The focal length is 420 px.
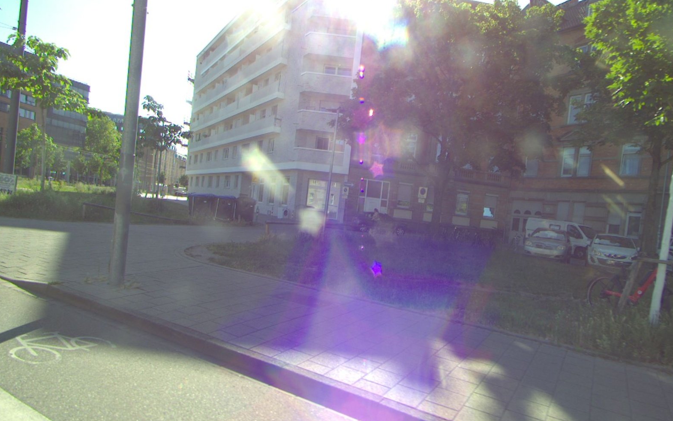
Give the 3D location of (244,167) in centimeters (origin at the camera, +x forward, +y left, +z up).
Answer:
(4321, 921, 411)

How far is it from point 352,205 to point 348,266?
22.5 metres

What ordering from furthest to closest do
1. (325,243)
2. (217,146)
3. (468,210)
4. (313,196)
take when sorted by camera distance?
(217,146)
(313,196)
(468,210)
(325,243)

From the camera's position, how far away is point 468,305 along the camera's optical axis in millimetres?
6890

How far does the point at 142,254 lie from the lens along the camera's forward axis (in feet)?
29.8

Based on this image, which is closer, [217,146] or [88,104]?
[88,104]

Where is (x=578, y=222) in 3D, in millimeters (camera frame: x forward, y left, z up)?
(28807, -16991, -770)

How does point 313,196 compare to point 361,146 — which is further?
point 313,196

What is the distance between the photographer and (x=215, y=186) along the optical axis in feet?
176

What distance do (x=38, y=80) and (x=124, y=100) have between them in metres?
12.7

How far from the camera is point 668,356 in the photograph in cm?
477

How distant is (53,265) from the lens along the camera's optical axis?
24.7 feet

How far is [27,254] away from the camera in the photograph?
8311 mm

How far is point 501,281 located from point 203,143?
5203 cm

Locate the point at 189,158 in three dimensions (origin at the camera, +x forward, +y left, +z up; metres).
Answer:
(65.92, 22.22, 7.59)

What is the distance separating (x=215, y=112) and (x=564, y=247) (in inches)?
1821

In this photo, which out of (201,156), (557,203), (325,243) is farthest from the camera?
(201,156)

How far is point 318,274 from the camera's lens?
7.95 m

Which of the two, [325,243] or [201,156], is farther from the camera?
[201,156]

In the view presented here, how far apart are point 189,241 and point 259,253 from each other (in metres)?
2.44

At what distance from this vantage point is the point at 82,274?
6876 mm

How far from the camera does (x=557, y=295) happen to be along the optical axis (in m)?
8.84

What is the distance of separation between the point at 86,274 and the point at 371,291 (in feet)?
15.2
